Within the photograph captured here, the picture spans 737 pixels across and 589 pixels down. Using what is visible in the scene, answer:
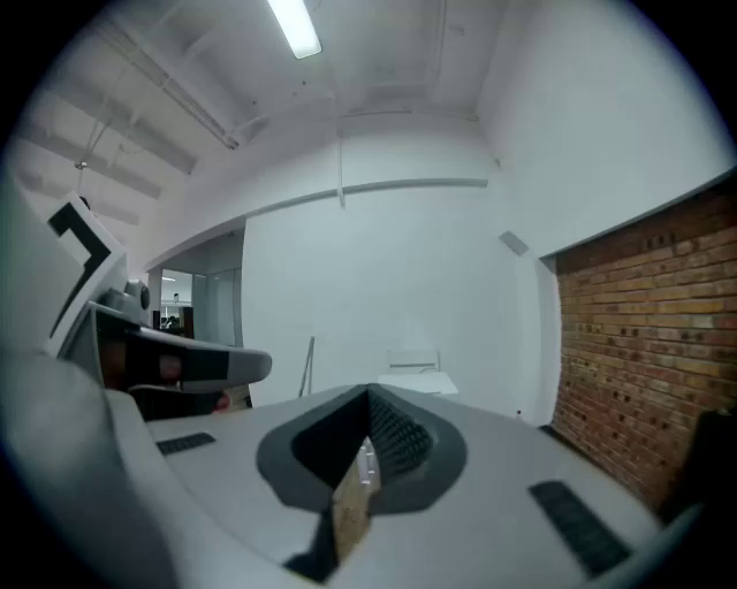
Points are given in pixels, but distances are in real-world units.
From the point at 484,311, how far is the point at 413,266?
0.603 metres

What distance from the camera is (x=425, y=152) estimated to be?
1195 mm

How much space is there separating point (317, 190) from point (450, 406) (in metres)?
1.624

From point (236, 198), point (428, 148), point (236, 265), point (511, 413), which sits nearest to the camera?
point (511, 413)

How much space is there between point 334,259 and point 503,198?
148.4 cm

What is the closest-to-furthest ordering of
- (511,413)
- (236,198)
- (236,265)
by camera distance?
1. (511,413)
2. (236,198)
3. (236,265)

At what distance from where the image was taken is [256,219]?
1419mm

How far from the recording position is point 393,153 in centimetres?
123.1

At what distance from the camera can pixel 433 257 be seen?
1185 millimetres

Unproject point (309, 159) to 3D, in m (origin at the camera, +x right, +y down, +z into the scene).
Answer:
(-0.582, -1.306, 1.348)

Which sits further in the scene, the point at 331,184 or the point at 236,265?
the point at 236,265

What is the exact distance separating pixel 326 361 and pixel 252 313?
2.585ft

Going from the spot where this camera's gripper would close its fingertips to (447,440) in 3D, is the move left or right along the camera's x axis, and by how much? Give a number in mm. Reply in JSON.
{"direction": "right", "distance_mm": 33}

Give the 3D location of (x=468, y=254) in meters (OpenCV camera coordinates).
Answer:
(0.711, -0.306, 1.155)

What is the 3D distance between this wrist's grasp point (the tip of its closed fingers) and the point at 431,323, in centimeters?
114.1

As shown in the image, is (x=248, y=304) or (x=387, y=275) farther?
(x=248, y=304)

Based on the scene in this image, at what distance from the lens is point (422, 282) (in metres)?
1.184

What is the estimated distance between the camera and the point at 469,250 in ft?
3.791

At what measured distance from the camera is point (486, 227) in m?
1.149

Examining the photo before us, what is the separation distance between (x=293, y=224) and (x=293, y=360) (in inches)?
44.50

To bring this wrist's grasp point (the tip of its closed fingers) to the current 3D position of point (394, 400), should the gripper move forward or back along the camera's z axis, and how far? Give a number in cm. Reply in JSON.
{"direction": "back", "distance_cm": 2.6}

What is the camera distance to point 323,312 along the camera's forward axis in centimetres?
126.7

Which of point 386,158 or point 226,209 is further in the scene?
point 226,209

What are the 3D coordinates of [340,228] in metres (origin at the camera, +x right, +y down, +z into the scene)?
(-0.236, -0.533, 1.292)

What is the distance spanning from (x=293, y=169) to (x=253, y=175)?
0.524m

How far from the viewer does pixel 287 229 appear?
135.8cm

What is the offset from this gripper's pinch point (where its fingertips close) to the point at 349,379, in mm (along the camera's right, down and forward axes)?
(-149, 557, 1103)
